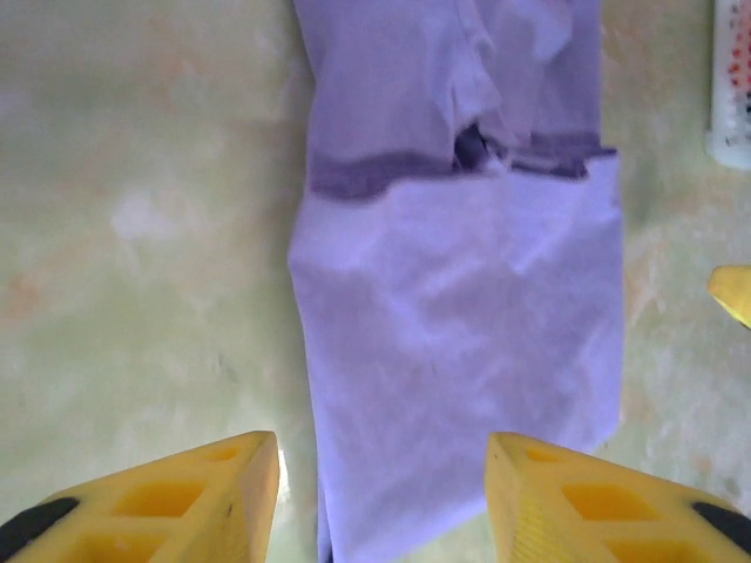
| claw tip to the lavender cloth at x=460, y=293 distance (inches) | 5.5 |
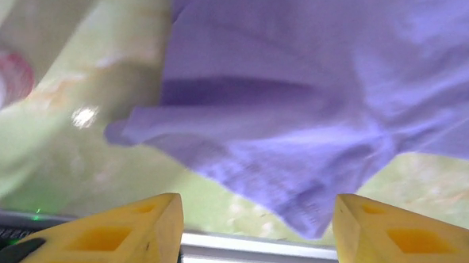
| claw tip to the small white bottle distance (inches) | 5.4 |
